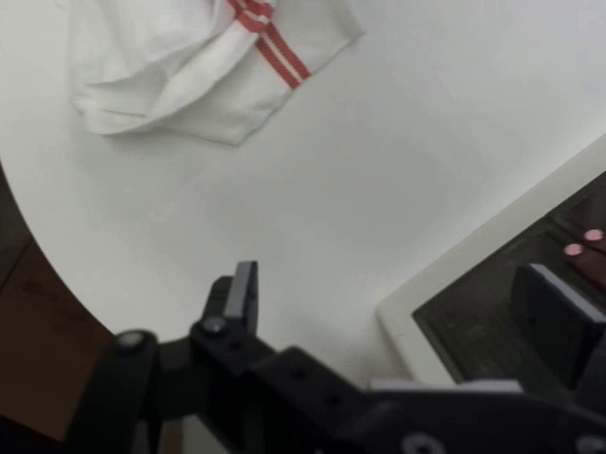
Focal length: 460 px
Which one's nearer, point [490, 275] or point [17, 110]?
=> Point [17, 110]
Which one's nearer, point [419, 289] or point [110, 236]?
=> Point [110, 236]
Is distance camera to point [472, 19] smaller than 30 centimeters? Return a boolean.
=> False
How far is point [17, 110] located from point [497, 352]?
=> 51.1 centimeters
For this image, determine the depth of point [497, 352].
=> 46.2 centimeters
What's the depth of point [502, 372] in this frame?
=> 44.7 centimeters
